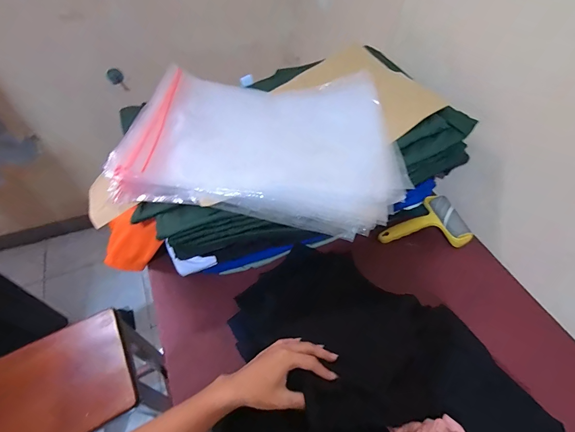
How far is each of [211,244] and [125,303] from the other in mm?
1073

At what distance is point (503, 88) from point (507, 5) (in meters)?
0.131

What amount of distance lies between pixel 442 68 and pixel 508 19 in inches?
4.81

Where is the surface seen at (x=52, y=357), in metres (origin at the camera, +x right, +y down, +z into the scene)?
(-0.506, 0.305, 0.662)

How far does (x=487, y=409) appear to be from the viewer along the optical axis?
1.283ft

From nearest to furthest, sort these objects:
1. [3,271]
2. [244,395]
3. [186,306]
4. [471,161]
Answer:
[244,395] < [186,306] < [471,161] < [3,271]

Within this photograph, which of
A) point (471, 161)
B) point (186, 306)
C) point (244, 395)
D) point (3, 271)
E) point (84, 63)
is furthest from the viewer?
point (3, 271)

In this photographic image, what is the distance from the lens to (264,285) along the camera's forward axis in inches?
21.59

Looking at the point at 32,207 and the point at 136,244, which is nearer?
the point at 136,244

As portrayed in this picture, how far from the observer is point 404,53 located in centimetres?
72.1

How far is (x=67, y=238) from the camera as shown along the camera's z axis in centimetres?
149.5

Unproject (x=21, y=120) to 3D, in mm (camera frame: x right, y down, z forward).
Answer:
(-948, -341, 1094)

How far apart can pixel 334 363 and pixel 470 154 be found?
0.486 metres

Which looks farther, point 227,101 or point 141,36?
point 141,36

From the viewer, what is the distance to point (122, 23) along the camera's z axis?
1.162m

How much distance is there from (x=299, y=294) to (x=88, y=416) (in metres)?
0.500

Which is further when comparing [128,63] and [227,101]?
[128,63]

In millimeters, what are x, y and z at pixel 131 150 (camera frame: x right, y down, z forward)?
(-210, -88, 415)

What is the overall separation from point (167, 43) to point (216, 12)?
237 millimetres

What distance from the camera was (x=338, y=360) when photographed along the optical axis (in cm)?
41.2

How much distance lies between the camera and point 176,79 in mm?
562

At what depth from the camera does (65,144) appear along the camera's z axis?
1.250 m

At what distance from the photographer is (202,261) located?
0.514m
